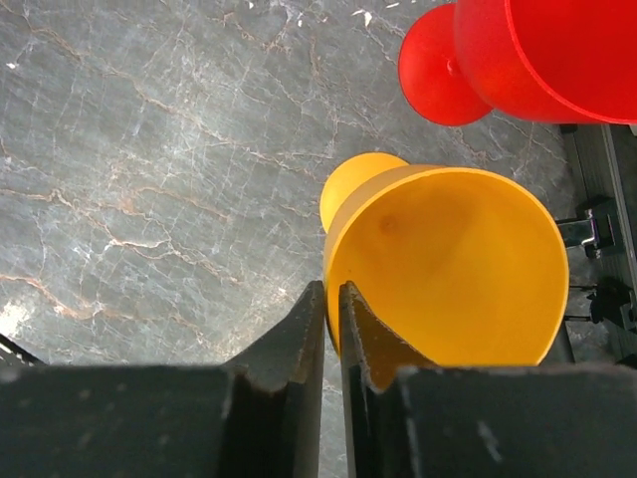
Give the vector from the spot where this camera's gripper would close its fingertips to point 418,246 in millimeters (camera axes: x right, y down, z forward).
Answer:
(39, -14, 37)

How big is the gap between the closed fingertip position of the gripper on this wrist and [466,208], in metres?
0.062

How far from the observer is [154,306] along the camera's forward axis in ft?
1.020

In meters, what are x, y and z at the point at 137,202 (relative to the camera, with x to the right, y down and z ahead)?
(-0.121, -0.024, 0.293)

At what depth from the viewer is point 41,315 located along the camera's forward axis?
1.021 feet

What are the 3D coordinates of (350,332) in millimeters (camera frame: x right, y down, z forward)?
(7, 21, 97)

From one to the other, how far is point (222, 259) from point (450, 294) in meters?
0.179

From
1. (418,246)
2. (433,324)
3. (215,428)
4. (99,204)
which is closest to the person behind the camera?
(215,428)

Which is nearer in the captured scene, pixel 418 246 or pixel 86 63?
pixel 418 246

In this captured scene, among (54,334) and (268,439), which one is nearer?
(268,439)

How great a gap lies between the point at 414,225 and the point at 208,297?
178mm

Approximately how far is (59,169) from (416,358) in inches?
11.26

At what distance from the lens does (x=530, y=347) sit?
132 millimetres

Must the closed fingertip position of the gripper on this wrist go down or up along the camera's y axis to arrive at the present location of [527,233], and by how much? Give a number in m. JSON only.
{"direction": "up", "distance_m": 0.019}

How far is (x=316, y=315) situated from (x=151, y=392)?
7.8 cm

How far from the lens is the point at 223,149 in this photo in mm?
285

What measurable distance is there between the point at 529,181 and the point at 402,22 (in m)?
0.137

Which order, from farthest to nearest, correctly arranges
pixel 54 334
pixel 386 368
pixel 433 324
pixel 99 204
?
pixel 54 334
pixel 99 204
pixel 433 324
pixel 386 368

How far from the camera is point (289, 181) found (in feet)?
0.954

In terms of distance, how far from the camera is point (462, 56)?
6.55 inches

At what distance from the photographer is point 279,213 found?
0.296m

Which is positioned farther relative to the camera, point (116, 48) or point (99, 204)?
point (99, 204)

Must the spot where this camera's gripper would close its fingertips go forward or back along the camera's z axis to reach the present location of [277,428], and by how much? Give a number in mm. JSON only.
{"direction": "back", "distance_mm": 98}

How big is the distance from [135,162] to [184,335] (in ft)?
0.412

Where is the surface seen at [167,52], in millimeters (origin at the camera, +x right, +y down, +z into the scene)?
(-93, -116, 270)

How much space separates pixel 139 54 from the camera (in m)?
0.270

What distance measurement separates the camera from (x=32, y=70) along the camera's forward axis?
27.2cm
